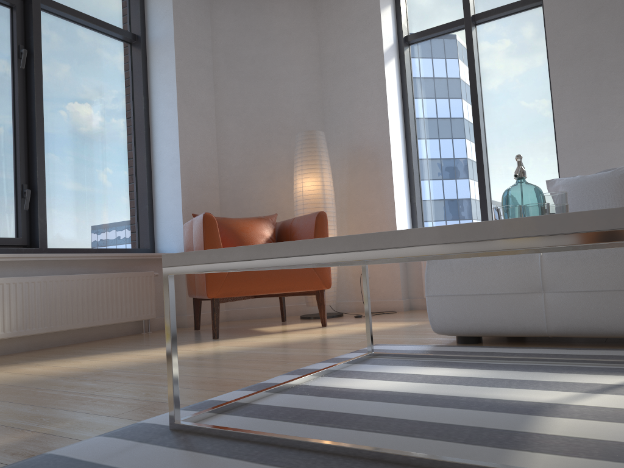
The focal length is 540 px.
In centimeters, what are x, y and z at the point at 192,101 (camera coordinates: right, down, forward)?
(-101, -113, 459)

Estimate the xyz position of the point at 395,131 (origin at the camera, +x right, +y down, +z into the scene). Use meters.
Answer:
(0.73, -0.90, 4.75)

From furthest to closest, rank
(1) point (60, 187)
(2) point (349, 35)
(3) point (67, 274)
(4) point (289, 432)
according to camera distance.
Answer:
(2) point (349, 35), (1) point (60, 187), (3) point (67, 274), (4) point (289, 432)

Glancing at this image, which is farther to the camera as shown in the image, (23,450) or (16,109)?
(16,109)

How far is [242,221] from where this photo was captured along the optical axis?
3905 millimetres

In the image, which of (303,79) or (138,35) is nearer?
(138,35)

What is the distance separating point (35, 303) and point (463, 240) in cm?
312

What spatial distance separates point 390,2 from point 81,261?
349 centimetres

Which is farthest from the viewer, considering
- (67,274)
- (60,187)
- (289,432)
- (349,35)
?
(349,35)

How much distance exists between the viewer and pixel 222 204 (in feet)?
15.6

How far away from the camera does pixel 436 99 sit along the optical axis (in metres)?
4.91

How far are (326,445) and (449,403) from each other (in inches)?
18.2

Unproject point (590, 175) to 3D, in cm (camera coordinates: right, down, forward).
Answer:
(147, -31, 286)

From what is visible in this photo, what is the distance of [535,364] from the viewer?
1862 mm

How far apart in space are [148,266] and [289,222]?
117 centimetres

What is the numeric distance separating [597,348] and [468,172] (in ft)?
9.05

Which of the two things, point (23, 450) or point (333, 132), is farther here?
point (333, 132)

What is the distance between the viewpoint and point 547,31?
13.0 ft

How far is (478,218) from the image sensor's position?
15.4 feet

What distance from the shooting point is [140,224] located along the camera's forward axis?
4556 millimetres

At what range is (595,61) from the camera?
3798 mm

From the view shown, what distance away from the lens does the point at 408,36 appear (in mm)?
5005

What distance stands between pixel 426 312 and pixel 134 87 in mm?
3098
